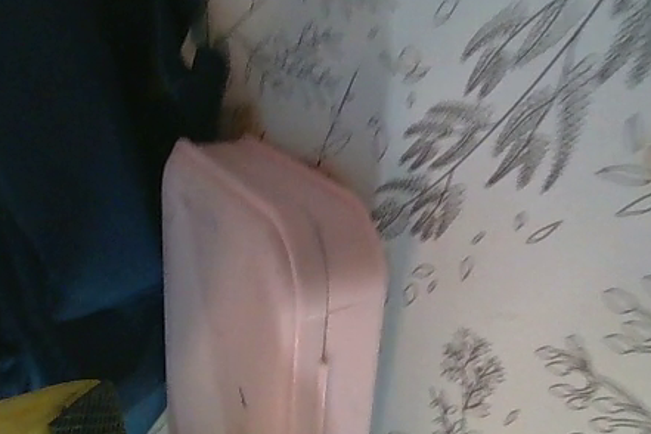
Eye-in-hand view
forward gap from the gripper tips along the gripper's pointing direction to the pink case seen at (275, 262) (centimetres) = 3.7
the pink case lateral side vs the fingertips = left
